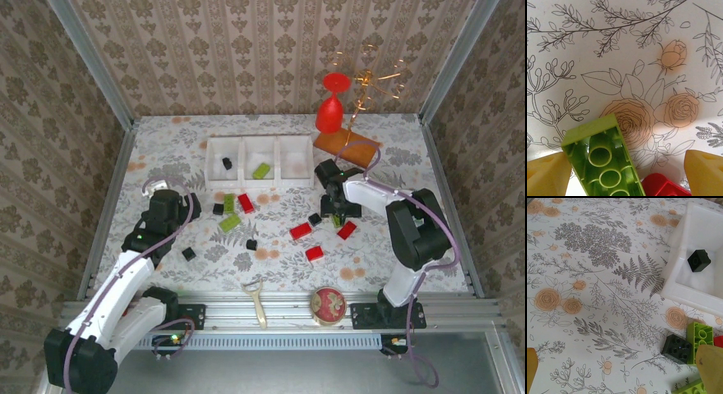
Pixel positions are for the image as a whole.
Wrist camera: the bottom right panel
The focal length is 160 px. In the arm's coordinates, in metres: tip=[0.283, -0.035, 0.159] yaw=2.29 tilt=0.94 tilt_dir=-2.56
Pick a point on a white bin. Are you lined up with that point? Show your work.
White bin: at (693, 294)
Going straight down, the gripper lands at: (598, 368)
Offset right in the image ≈ 0.142 m
Offset up in the image ≈ 0.102 m
Image right, in the arm's axes = (cos(yaw), sin(yaw)) = (cos(2.29), sin(2.29)) = (-0.659, 0.752)
Image up, in the arm's axes = (-sin(yaw), cos(yaw)) = (-0.752, -0.659)
Move = offset right × image right + offset up × image up = 0.142 × (-0.659, 0.752) + 0.102 × (-0.752, -0.659) = (-0.170, 0.040) m
New position = tip + move = (0.283, -0.035) + (-0.170, 0.040) = (0.113, 0.005) m
Length of the move = √((-0.170)² + 0.040²) = 0.175 m
Lined up (within 0.02 m)? 0.175 ≥ 0.02, so no
